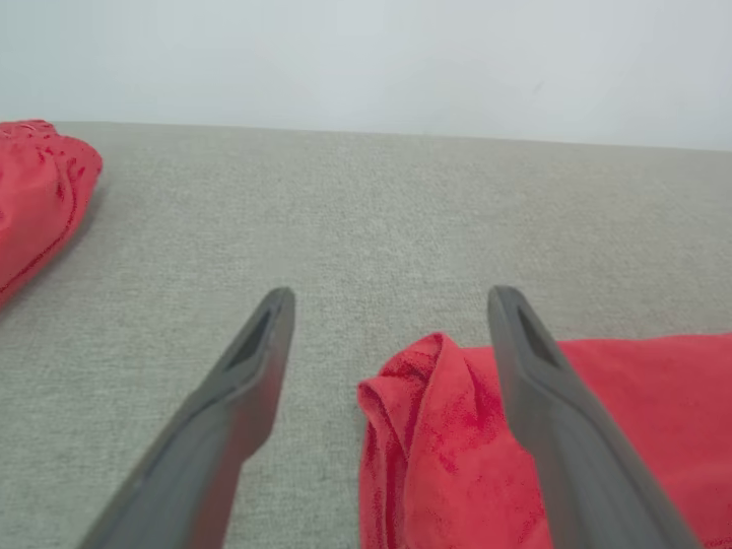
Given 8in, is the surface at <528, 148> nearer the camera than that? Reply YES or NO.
NO.
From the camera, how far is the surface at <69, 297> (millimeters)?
~219mm.
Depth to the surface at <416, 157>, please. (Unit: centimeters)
~35.3cm.
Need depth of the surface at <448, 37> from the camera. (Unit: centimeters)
~49.8cm.
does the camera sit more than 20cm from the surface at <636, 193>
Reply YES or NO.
YES.
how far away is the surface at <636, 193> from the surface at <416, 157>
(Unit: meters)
~0.156m.
